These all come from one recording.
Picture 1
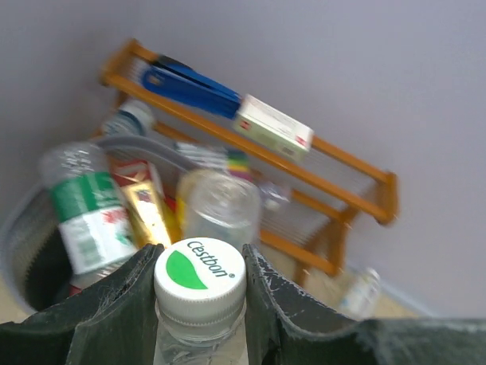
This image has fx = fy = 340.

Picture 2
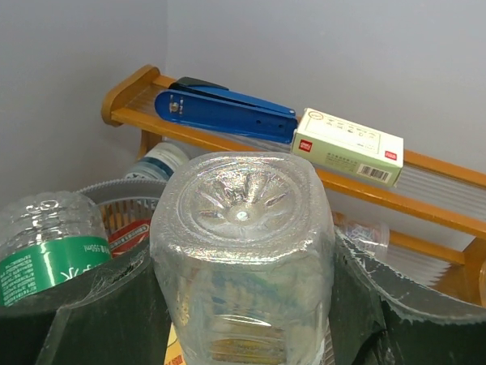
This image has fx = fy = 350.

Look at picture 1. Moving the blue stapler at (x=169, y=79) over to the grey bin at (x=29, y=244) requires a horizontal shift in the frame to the left.
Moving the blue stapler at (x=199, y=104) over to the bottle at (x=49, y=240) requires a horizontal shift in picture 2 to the left.
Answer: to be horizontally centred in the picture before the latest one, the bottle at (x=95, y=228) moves right.
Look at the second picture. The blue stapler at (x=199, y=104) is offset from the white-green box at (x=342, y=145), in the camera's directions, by 14.9 cm to the left, 4.7 cm up and 3.0 cm forward.
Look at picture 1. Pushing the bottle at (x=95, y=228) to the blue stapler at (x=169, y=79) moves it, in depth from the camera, farther
